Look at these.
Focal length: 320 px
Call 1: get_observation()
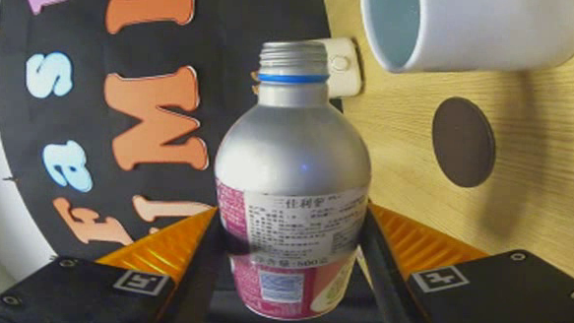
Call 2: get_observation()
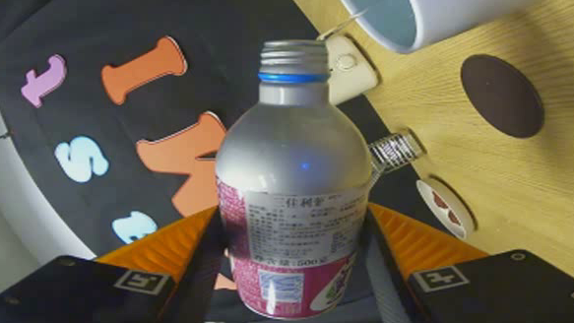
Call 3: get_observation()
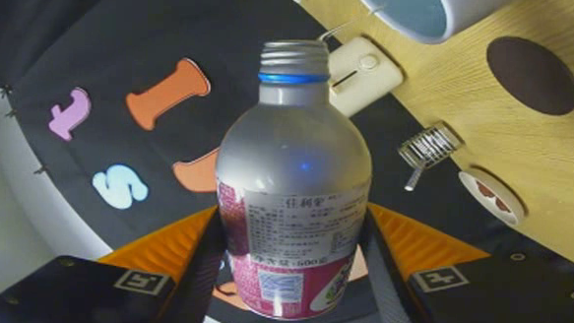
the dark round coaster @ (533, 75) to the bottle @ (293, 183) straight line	21.3 cm
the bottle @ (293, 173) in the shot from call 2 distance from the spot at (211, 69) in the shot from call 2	83.4 cm
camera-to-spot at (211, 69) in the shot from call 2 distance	85.5 cm
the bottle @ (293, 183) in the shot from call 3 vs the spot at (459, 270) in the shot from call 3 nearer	the spot at (459, 270) in the shot from call 3
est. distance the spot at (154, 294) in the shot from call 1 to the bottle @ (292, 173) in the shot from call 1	6.2 cm
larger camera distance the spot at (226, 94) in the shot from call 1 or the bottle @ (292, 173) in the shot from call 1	the spot at (226, 94) in the shot from call 1
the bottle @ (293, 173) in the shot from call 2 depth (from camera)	10.7 cm
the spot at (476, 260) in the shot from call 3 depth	8.6 cm
